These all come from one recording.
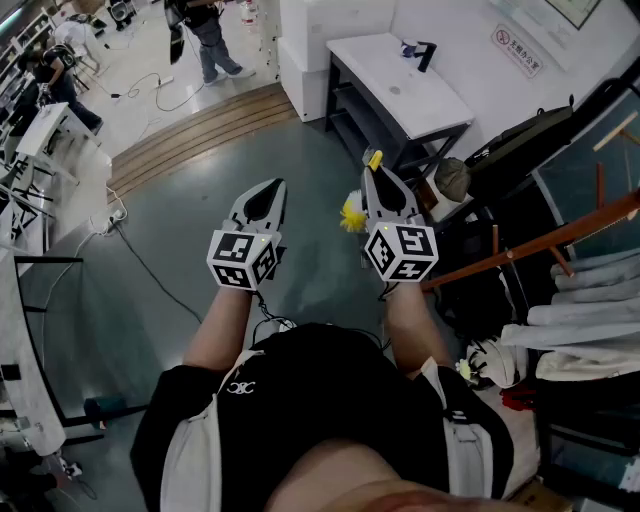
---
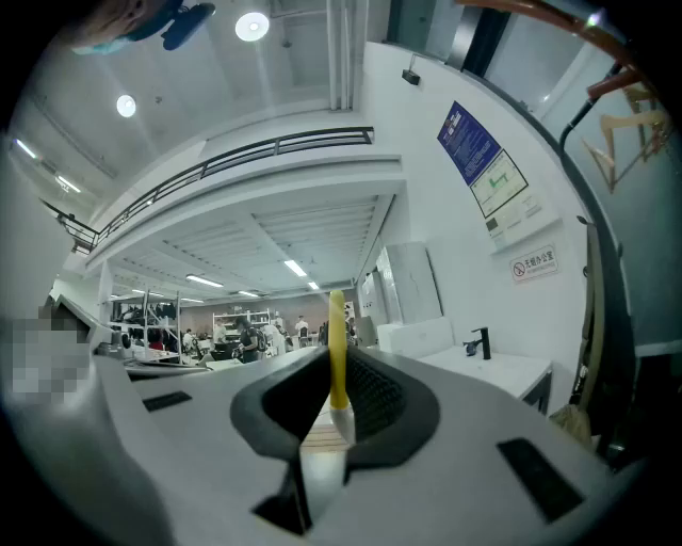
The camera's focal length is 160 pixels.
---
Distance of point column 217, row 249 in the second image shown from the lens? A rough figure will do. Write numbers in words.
nine feet
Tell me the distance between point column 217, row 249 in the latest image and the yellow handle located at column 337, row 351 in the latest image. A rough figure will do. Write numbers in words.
twelve feet
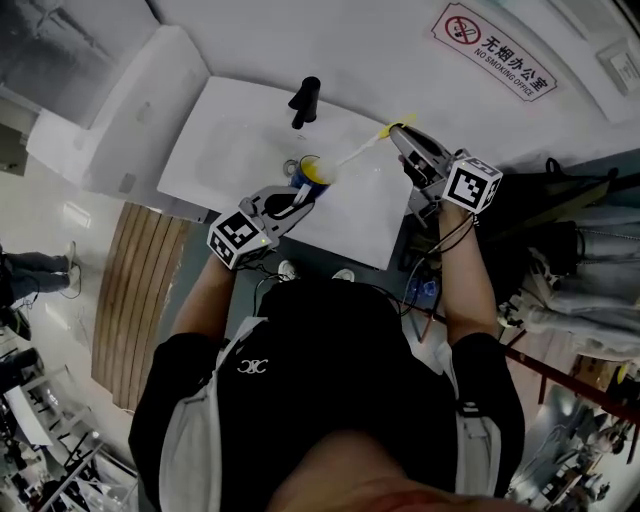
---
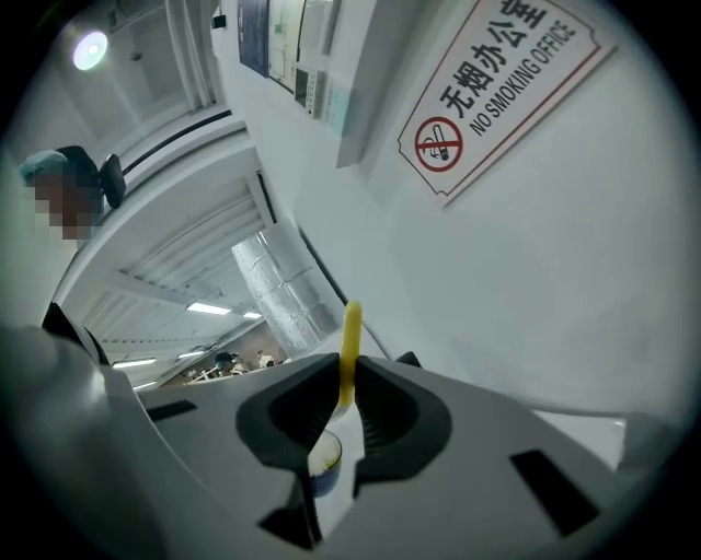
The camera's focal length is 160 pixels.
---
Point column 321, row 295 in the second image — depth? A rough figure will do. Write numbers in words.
eighteen feet
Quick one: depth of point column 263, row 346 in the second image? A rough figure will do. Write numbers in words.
nine feet
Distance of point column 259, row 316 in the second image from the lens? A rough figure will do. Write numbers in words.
seventeen feet
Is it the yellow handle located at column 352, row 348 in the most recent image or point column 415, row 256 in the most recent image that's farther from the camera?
point column 415, row 256 in the most recent image
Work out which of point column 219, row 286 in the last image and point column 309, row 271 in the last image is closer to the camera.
point column 309, row 271 in the last image
